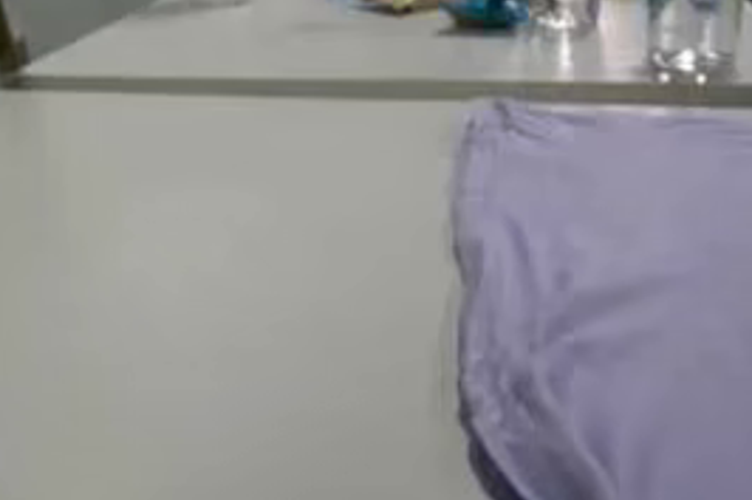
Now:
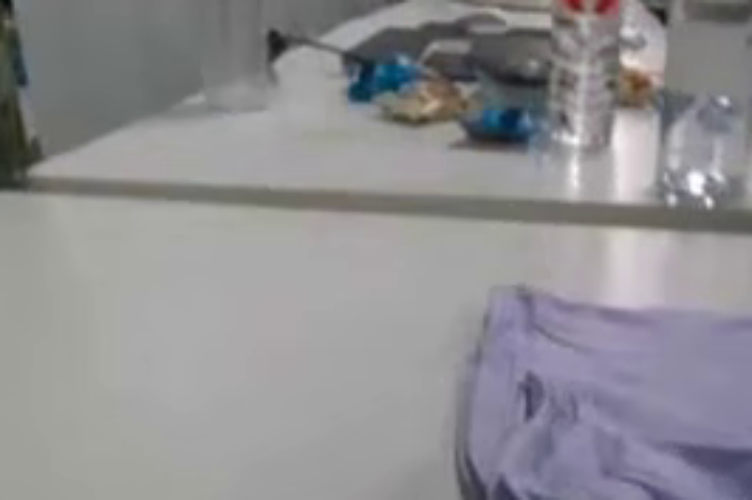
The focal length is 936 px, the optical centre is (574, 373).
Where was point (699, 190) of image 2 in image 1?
[690, 68]
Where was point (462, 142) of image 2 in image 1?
[449, 29]
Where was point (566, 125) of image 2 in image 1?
[552, 9]
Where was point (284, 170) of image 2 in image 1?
[276, 62]
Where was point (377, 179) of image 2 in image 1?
[370, 67]
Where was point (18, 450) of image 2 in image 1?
[77, 322]
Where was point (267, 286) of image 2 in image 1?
[282, 170]
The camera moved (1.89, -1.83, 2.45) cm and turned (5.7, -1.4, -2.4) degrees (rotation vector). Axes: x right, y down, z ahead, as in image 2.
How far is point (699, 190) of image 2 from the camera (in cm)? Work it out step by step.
Same point in image 1: (690, 68)
Lens distortion: small
Corrected for the turn = (690, 68) rotated by (-5.7, 1.4, 2.4) degrees = (720, 173)
Disparity in x = 720 - 699 = 21 px
Pixels from centre = 720 - 574 = 146 px
Depth = (focal length * move right - pixels from centre * move ahead) / disparity = (936 * 1.89 - 146 * 2.45) / 21 = (1769.04 - 357.7) / 21 = 1411.34 / 21 = 67.2 cm
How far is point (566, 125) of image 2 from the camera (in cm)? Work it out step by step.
Same point in image 1: (552, 9)
Lens distortion: small
Corrected for the turn = (552, 9) rotated by (-5.7, 1.4, 2.4) degrees = (588, 112)
Disparity in x = 588 - 566 = 22 px
Pixels from centre = 588 - 574 = 14 px
Depth = (focal length * move right - pixels from centre * move ahead) / disparity = (936 * 1.89 - 14 * 2.45) / 22 = (1769.04 - 34.3) / 22 = 1734.74 / 22 = 78.9 cm
